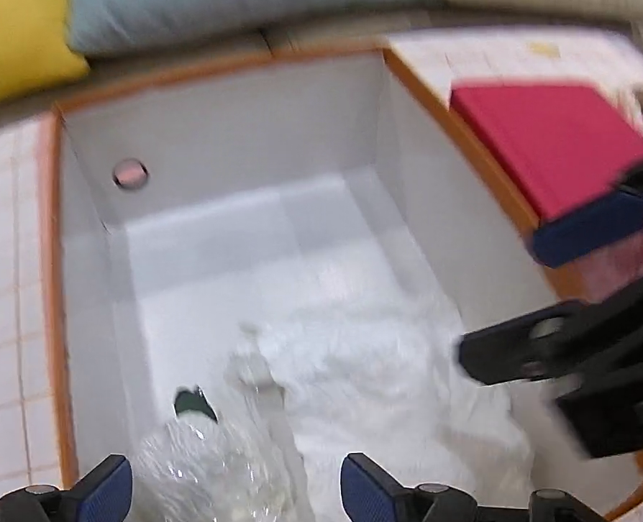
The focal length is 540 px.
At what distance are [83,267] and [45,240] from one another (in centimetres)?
4.7

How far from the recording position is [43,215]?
22.0 centimetres

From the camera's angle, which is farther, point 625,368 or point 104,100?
point 104,100

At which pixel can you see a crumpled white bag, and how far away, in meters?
[383, 382], 0.248 meters

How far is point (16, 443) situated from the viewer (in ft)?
0.870

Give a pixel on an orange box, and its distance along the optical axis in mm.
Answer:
(53, 287), 198 mm

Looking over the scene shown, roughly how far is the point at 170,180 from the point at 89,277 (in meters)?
0.107

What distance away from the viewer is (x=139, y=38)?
1.650 feet

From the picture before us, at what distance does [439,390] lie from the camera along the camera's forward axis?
25.0 cm

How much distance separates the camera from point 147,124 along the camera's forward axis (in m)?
0.314

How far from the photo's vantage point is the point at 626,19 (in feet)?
2.218

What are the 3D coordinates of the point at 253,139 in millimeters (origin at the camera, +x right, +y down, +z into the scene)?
(-44, -82, 352)

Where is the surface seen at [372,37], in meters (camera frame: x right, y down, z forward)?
(0.067, -0.264, 0.594)

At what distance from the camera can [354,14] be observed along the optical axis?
0.604 metres

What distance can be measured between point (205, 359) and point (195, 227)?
0.106 meters

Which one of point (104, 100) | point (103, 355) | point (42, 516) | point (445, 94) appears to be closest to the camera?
point (42, 516)

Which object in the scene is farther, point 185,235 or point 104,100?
point 185,235

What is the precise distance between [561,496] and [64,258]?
0.707ft

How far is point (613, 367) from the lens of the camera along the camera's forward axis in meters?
0.094
